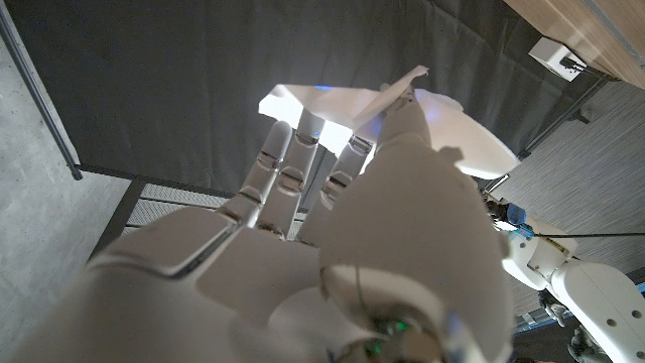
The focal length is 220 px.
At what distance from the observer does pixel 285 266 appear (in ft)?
0.208

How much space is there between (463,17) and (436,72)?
0.417 ft

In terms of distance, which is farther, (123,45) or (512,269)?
(123,45)

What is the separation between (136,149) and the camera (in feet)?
2.359

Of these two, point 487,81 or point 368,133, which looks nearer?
point 368,133

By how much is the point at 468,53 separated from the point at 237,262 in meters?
0.828

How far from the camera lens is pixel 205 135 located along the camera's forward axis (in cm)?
70.7

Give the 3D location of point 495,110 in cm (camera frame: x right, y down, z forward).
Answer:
(59.7, -25.9, 79.3)

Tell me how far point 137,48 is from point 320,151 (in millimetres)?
534

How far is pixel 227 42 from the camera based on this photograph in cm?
54.2

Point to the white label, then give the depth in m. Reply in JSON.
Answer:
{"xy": [333, 106], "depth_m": 0.129}

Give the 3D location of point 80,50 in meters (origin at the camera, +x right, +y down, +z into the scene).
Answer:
(-0.579, -0.301, 0.527)

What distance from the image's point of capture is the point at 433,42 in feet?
2.015

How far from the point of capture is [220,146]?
0.740 m

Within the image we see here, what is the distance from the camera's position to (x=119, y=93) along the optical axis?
1.966 feet

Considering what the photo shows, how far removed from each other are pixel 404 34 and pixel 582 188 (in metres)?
1.883

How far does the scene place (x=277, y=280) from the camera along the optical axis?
0.060 metres
